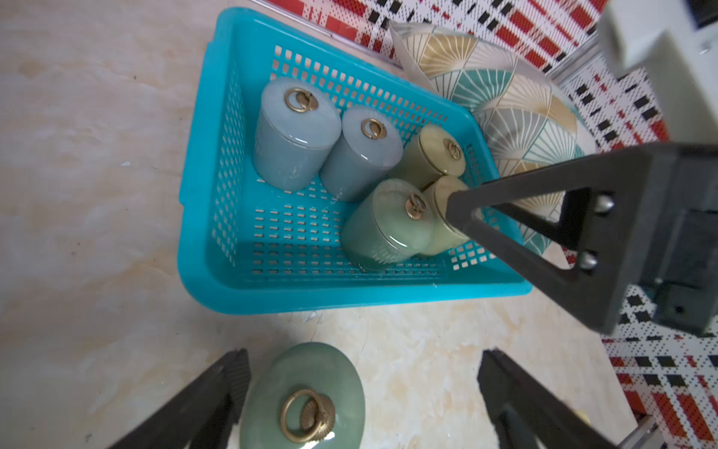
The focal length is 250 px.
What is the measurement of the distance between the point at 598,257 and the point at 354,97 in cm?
29.6

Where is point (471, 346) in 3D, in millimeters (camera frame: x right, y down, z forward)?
(153, 163, 352)

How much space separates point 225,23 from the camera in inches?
8.62

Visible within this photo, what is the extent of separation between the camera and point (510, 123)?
353mm

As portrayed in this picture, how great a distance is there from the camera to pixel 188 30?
325mm

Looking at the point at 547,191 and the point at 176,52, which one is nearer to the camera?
the point at 547,191

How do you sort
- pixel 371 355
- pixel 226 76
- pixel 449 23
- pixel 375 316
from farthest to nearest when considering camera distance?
pixel 449 23 → pixel 375 316 → pixel 371 355 → pixel 226 76

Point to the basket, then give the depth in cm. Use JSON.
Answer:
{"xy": [350, 300], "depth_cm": 17.6}

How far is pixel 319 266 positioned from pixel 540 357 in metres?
0.400

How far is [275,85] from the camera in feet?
0.776

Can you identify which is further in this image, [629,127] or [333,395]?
[629,127]

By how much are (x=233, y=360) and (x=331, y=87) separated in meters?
0.298

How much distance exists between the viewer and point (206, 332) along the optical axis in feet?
0.707

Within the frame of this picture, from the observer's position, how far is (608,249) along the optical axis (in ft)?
0.308

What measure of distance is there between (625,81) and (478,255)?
608mm

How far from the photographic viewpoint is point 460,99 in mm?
386

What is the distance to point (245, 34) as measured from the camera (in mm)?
244

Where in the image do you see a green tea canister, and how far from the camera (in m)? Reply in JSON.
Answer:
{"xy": [304, 396], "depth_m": 0.152}

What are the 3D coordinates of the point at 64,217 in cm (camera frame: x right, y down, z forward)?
(-23.6, -0.3, 19.9)
